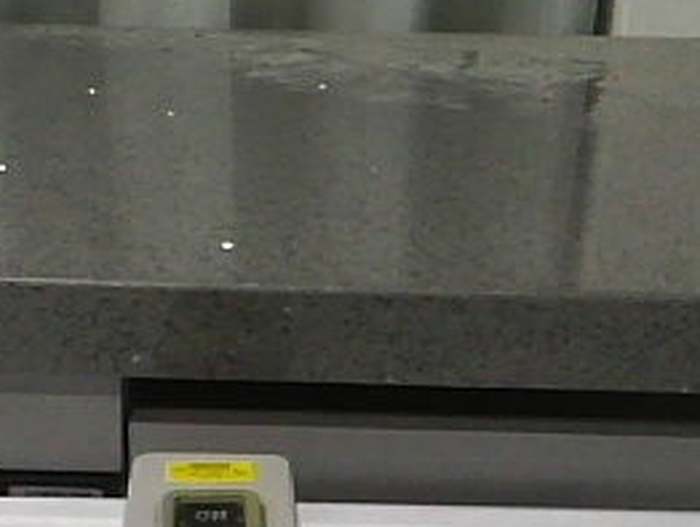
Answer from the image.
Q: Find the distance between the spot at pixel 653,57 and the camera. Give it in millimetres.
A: I'd say 1044mm.
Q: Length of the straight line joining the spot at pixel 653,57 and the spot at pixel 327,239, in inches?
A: Around 21.9in.
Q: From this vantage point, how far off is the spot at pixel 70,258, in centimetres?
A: I'd estimate 52.0cm.
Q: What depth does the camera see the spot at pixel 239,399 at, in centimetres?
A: Somewhere near 52.8cm.
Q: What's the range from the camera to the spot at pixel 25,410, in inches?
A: Maybe 20.4in.
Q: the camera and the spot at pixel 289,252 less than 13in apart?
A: no
